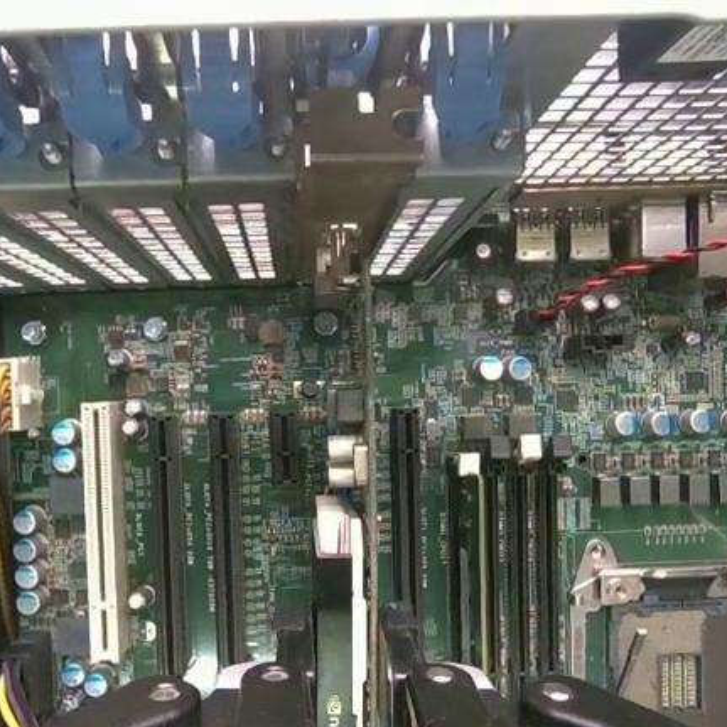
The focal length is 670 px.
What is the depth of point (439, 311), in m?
0.230
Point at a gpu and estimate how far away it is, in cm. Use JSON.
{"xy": [341, 565], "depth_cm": 13.7}
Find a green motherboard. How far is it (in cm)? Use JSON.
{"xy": [226, 365], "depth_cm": 22.9}
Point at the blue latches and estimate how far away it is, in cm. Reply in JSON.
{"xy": [91, 85], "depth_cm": 10.4}
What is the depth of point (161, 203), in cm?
13.1
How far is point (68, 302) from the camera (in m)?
0.228
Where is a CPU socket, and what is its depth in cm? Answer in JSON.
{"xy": [673, 648], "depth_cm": 23.1}
